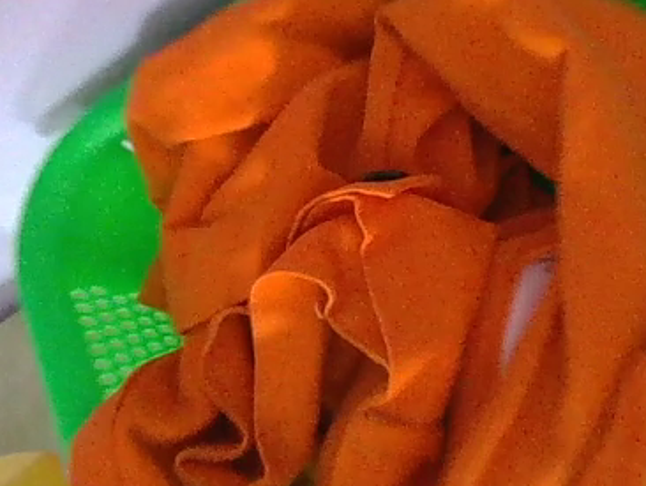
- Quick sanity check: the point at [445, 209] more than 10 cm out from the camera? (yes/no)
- yes
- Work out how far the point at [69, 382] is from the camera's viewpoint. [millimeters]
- around 294 mm
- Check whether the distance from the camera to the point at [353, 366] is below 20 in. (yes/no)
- yes
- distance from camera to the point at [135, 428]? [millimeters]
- around 271 mm
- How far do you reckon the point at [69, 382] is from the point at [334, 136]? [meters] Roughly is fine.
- around 0.15 m
